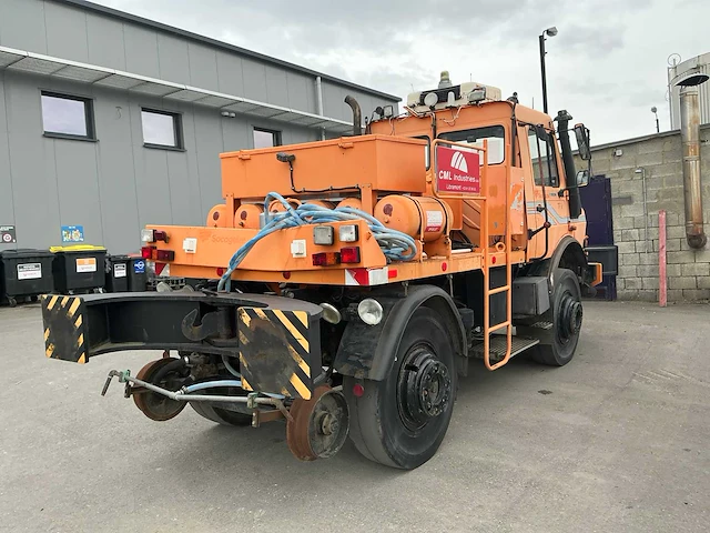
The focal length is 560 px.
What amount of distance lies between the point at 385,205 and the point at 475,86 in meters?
2.42

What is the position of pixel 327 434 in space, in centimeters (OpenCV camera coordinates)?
(-15, 91, 301)

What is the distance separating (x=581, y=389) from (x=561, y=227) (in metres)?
1.81

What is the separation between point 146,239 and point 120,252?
34.2ft

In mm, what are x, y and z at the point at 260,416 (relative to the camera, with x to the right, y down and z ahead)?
(-507, 803, 2967)

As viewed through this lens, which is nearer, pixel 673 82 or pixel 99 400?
pixel 99 400

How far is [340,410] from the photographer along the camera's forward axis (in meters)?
3.12

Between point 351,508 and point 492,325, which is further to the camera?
point 492,325

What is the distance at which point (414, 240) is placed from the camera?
3455 millimetres

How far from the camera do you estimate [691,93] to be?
9.26 metres

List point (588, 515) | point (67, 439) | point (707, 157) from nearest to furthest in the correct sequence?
1. point (588, 515)
2. point (67, 439)
3. point (707, 157)

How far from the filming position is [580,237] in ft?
22.0

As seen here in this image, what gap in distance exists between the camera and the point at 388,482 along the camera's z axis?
3.41 meters

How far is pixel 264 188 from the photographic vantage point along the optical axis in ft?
13.8

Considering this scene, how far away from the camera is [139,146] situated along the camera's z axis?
45.1 feet

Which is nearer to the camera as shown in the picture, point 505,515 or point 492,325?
point 505,515

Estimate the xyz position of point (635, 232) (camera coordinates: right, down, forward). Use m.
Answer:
(5.18, -0.63, 10.28)

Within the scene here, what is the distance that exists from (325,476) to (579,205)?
4.51 m

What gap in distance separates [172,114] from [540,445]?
44.5ft

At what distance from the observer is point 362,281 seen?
122 inches

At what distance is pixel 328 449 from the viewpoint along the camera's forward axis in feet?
10.00

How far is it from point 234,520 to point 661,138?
32.4ft

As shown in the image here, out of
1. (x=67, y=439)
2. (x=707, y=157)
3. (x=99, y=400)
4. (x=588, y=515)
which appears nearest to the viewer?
(x=588, y=515)
